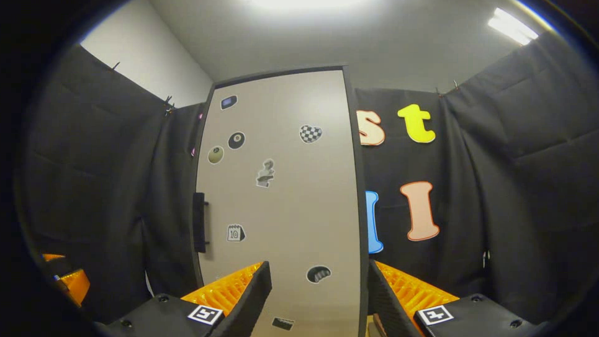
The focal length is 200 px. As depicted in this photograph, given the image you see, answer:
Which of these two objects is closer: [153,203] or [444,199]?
[444,199]

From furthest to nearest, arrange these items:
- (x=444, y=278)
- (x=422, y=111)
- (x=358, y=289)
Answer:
(x=422, y=111)
(x=444, y=278)
(x=358, y=289)

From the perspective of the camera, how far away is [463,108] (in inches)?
25.90

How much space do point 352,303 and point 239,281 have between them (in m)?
0.30

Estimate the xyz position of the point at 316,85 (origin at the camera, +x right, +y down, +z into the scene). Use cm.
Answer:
(3.7, -22.6, 43.4)

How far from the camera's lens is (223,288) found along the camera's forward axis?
9.0 cm

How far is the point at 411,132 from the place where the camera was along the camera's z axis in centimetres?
91.1

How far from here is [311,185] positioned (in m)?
0.36

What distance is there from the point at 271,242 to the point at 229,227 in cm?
9.5

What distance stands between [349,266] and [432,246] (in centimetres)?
70.5

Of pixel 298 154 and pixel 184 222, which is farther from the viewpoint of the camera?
pixel 184 222

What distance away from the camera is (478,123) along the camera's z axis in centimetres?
57.5

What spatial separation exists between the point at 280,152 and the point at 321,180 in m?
0.11

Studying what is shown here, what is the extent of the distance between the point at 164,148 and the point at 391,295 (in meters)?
1.43

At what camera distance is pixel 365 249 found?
1.006ft

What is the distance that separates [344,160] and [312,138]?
8.4 cm

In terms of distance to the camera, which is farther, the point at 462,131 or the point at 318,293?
the point at 462,131

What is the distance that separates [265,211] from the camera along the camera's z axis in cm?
36.5

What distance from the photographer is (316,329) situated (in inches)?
10.59

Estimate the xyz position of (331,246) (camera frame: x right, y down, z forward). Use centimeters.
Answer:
(5.6, 15.8, 32.2)

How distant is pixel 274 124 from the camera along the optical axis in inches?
16.51

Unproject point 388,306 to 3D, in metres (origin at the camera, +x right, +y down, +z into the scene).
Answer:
(0.047, 0.086, 0.075)

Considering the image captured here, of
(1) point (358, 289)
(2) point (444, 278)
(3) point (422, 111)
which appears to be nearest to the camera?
(1) point (358, 289)
